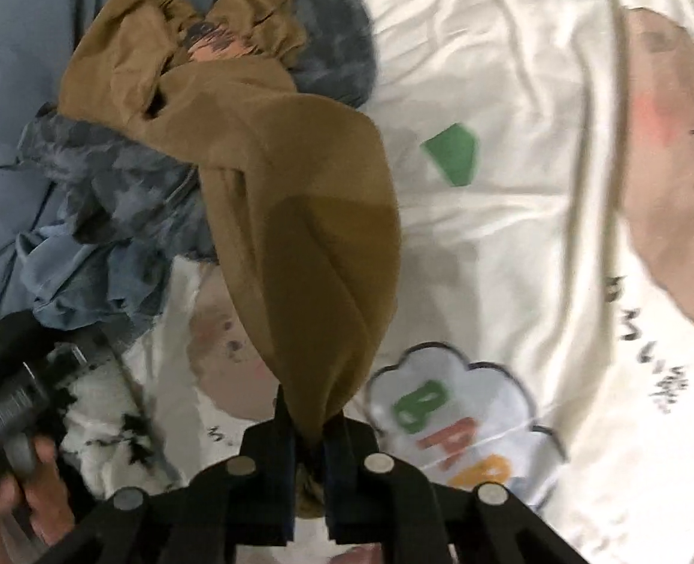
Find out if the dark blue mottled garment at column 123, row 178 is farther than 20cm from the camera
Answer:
Yes.
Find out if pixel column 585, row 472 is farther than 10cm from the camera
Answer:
Yes.
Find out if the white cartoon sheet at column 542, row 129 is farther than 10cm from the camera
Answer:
Yes.
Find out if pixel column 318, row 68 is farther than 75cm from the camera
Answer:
No.
